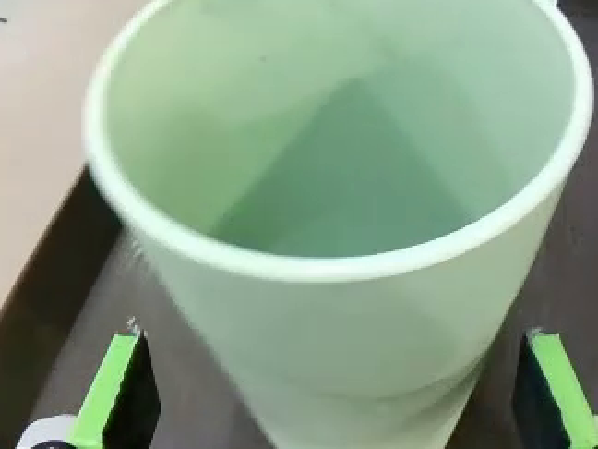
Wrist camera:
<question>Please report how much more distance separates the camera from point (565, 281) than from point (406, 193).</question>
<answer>110 mm</answer>
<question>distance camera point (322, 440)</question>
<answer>151 mm</answer>
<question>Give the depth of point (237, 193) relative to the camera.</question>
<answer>141 mm</answer>
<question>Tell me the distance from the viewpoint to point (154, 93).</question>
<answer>113 mm</answer>
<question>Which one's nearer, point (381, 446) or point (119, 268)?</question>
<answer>point (381, 446)</answer>
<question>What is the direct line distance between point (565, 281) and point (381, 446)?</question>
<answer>139 mm</answer>
